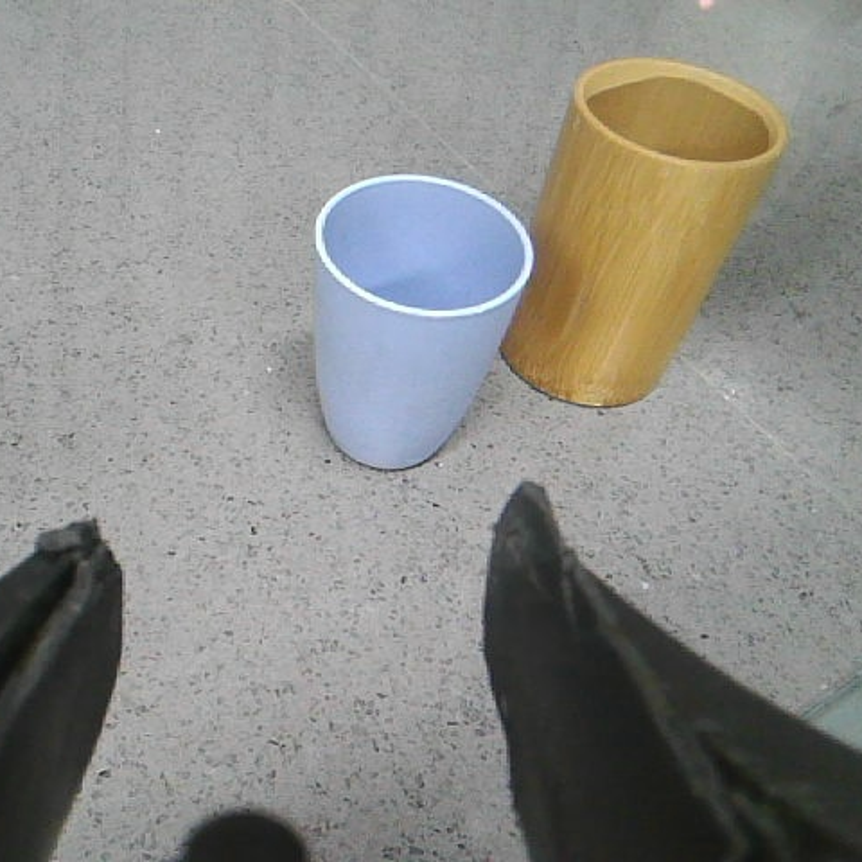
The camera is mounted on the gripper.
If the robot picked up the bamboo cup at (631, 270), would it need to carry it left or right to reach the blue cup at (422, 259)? Left
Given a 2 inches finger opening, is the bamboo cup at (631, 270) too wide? Yes
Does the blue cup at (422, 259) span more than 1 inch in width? Yes
